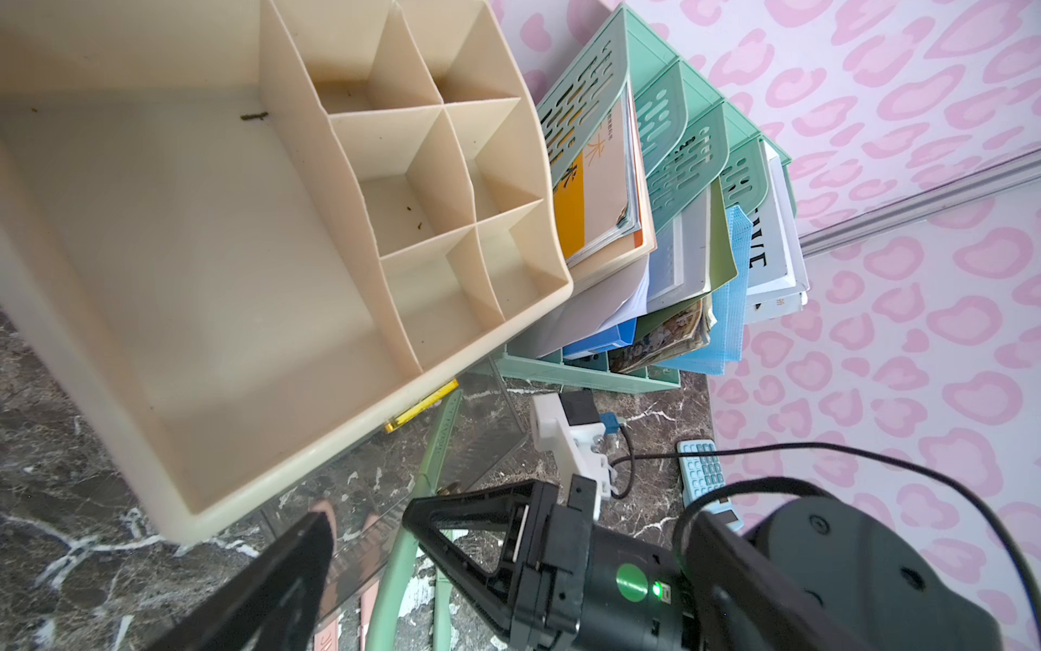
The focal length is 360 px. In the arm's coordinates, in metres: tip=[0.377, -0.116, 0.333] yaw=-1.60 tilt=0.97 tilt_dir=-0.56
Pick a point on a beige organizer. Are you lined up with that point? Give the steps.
Beige organizer: pixel (255, 279)
Where the gripper would land if it went straight down: (304, 477)
Gap right in the image ≈ -0.066 m
Gap up in the image ≈ 0.083 m
Image right, in the arm's axes = (cos(yaw), sin(yaw)) = (cos(-1.60), sin(-1.60)) = (-0.029, -1.000)
Image up, in the arm's axes = (-sin(yaw), cos(yaw)) = (1.000, -0.029)
Move = gap right × image right + gap up × image up = -0.066 × (-0.029, -1.000) + 0.083 × (1.000, -0.029) = (0.085, 0.064) m
New position = tip + move = (0.377, -0.116) + (0.085, 0.064) = (0.462, -0.052) m
Distance to move = √(0.085² + 0.064²) = 0.106 m
Lined up (within 0.02 m)? 0.106 ≥ 0.02, so no
